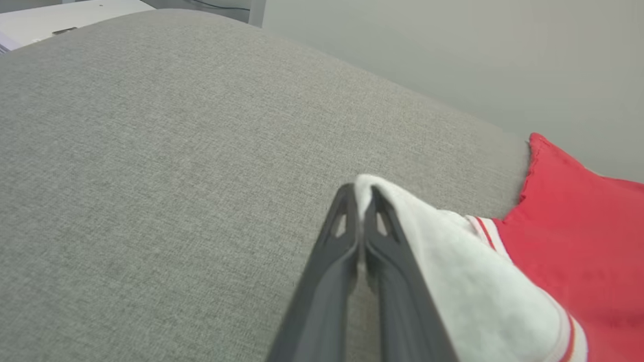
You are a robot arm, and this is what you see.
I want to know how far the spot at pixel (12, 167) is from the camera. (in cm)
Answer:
approx. 18.8 cm
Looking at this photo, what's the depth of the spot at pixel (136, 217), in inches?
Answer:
approx. 7.2 in
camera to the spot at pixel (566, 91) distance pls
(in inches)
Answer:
approx. 21.2 in
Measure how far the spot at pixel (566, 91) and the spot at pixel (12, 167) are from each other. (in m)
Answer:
approx. 0.706 m
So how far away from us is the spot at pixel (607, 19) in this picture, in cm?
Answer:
approx. 45.7 cm
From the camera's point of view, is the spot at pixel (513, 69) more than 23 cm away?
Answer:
yep
